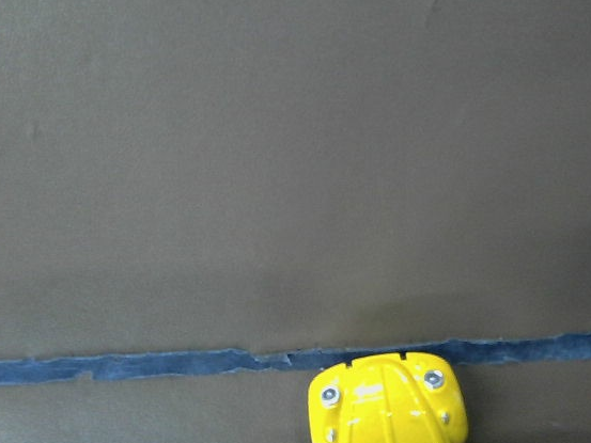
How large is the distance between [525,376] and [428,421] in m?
0.045

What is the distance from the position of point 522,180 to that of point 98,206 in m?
0.135

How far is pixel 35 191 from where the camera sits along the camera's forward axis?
163mm

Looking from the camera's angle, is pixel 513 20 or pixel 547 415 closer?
pixel 513 20

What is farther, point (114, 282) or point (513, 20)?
point (114, 282)

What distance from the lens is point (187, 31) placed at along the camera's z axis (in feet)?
0.491

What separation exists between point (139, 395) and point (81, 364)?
2.3 centimetres

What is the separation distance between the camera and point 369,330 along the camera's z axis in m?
0.166

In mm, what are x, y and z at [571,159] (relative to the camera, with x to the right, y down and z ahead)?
(85, -19, 150)

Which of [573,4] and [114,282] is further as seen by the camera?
[114,282]

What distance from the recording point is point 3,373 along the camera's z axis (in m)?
0.178

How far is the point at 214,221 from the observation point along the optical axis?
0.162 m

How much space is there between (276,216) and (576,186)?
95 mm

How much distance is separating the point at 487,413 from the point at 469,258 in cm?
5.6

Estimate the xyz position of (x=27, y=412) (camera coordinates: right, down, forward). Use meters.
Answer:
(-0.095, 0.068, 0.181)

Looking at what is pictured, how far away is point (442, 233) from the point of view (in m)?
0.158

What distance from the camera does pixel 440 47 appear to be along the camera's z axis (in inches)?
5.75

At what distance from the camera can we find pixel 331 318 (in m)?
0.166

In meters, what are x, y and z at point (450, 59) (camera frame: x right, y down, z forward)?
(0.046, -0.049, 0.147)

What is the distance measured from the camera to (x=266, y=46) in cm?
14.9

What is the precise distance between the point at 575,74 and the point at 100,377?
18.3 centimetres
